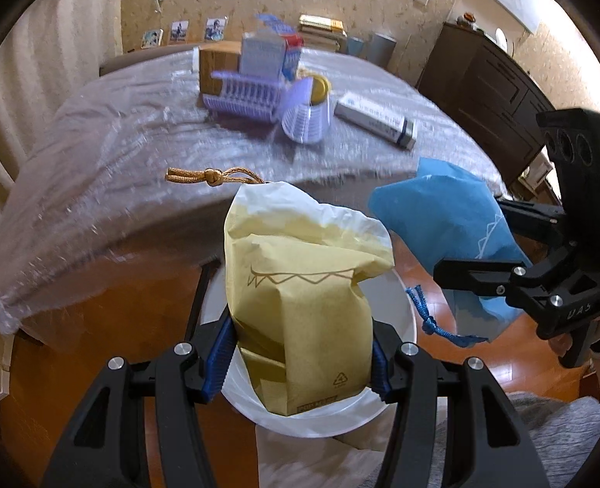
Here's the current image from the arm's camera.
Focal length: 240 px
0.14 m — is the yellow drawstring bag at column 298, row 299 closer than that to the camera? Yes or no? Answer: Yes.
The white bin at column 403, row 316 is further than the wooden block at column 214, row 65 by how much? (in meters) Answer: 0.10 m.
Find how much deeper the point at column 238, row 215 is than the point at column 334, row 296 in this image. (in meters) Answer: 0.03 m.
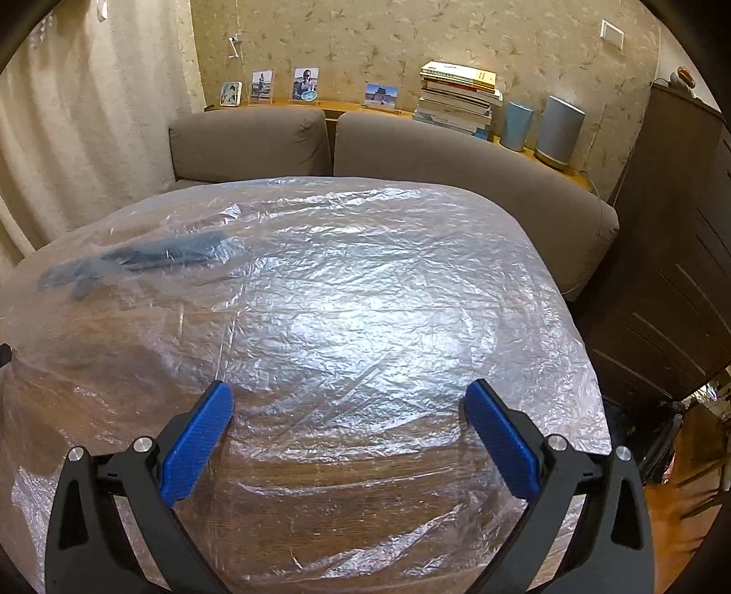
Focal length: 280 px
1.1 m — is the grey-brown sofa at column 411, row 146 closer than that to the camera? Yes or no? Answer: Yes.
The point at column 211, row 198 is further than the point at column 278, row 359 by how much? (in meters) Answer: 0.07 m.
Find how much deeper the point at column 524, row 274 is than the point at column 561, row 329 in this image. (in meters) Answer: 0.02 m.
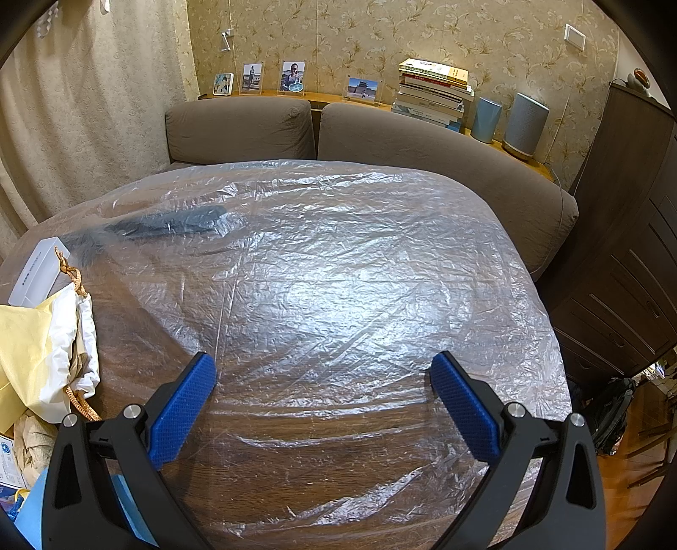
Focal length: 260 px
0.11 m — is the point at column 310, row 170 closer than that to the camera? Yes or no? Answer: No.
